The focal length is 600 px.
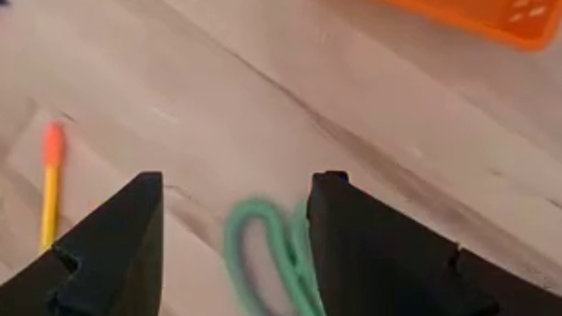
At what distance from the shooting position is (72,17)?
0.330 m

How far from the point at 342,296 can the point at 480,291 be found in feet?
0.092

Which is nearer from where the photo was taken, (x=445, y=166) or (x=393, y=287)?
(x=393, y=287)

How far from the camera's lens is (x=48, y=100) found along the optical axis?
0.335m

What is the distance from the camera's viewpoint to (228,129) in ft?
1.053

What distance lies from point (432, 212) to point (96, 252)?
0.255 meters

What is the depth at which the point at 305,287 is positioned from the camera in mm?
314

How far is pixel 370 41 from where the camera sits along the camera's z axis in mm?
307

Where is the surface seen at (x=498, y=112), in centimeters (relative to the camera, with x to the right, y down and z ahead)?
(10.2, -2.2, 30.1)

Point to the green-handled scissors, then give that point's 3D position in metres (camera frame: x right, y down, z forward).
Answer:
(274, 283), at (-0.005, 0.065, 0.322)

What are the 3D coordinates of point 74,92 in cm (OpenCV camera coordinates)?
(-12.0, -3.7, 33.2)

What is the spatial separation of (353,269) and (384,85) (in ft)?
0.747

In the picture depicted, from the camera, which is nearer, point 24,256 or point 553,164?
point 553,164

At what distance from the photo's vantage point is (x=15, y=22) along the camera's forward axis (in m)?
0.335

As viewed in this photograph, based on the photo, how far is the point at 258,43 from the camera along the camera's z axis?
12.42 inches

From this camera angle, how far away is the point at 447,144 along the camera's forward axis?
306 mm

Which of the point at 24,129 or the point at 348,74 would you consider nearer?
the point at 348,74

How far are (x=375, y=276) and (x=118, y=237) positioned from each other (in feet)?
0.112
